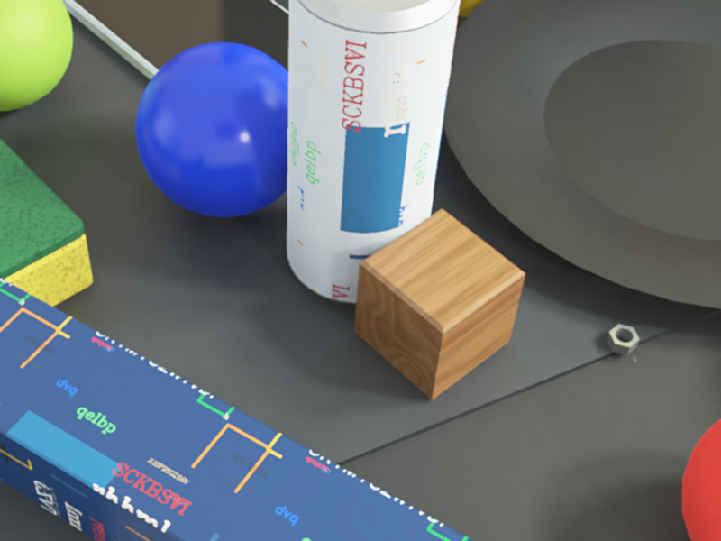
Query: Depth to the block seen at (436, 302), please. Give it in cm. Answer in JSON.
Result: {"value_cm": 40.8}
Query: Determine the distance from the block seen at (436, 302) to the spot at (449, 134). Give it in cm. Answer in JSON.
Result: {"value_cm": 11.2}
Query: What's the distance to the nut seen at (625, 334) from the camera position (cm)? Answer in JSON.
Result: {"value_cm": 45.4}
